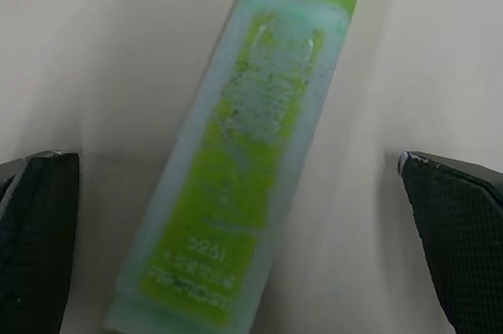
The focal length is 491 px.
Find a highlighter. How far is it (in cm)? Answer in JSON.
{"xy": [279, 69], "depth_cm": 9.4}
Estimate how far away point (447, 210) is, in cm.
8.3
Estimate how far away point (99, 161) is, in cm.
9.8
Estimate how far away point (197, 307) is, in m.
0.078
